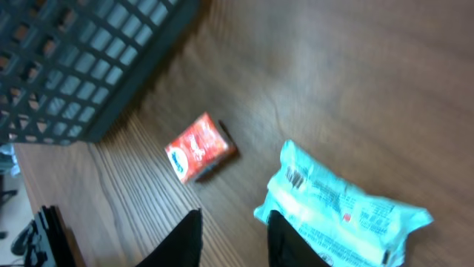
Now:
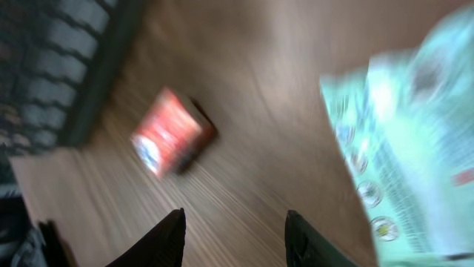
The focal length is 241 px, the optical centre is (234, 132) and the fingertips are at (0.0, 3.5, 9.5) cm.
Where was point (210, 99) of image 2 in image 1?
[235, 124]
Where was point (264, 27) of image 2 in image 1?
[288, 73]
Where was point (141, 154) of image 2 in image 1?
[171, 161]
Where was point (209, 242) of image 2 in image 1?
[219, 243]
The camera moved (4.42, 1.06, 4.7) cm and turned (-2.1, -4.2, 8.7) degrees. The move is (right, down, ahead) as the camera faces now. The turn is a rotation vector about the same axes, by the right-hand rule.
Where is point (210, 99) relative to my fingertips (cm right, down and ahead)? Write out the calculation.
In image 1: (235, 124)
Lens distortion: small
With the camera's turn undone = (235, 124) rotated by (2.1, 4.2, -8.7) degrees = (251, 114)
Shift in x = 251 − 210 = 41 px
Pixels from centre = 251 − 234 = 17 px
Depth = (focal length × move right − pixels from centre × move ahead) ÷ shift = (241 × 4.42 − 17 × 4.7) ÷ 41 = (1065.22 − 79.9) ÷ 41 = 985.32 ÷ 41 = 24.0 cm
Right of the camera = (x − centre x) × depth ÷ focal length = (210 − 234) × 24.0 ÷ 241 = -2.4 cm
Down from the camera = (y − centre y) × depth ÷ focal length = (99 − 132) × 24.0 ÷ 241 = -3.3 cm
Offset = (right, down, depth) − fingertips = (-2.4, -3.3, 24.0) − (0.0, 3.5, 9.5) = (-2.4, -6.8, 14.5) cm
Between the fingers? no
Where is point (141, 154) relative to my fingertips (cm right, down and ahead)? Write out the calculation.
In image 1: (171, 161)
Lens distortion: small
With the camera's turn undone = (171, 161) rotated by (2.1, 4.2, -8.7) degrees = (194, 159)
Shift in x = 194 − 141 = 53 px
Pixels from centre = 194 − 234 = -40 px
Depth = (focal length × move right − pixels from centre × move ahead) ÷ shift = (241 × 4.42 − (-40) × 4.7) ÷ 53 = (1065.22 − (-188)) ÷ 53 = 1253.22 ÷ 53 = 23.6 cm
Right of the camera = (x − centre x) × depth ÷ focal length = (141 − 234) × 23.6 ÷ 241 = -9.1 cm
Down from the camera = (y − centre y) × depth ÷ focal length = (154 − 132) × 23.6 ÷ 241 = 2.2 cm
Offset = (right, down, depth) − fingertips = (-9.1, 2.2, 23.6) − (0.0, 3.5, 9.5) = (-9.1, -1.3, 14.1) cm
Between the fingers? no
